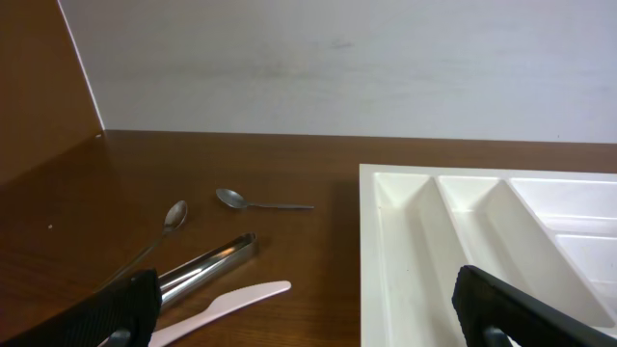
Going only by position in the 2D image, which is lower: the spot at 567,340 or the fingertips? the spot at 567,340
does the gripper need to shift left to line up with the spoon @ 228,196 yes
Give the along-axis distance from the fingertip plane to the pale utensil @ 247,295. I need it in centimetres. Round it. about 14 cm
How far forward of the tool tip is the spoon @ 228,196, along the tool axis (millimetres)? about 295 mm
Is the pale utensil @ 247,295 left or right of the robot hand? left
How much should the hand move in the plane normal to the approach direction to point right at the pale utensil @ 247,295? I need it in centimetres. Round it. left 6 cm, then down 16 cm
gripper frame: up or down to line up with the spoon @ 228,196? down
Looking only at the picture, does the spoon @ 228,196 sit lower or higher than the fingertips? higher
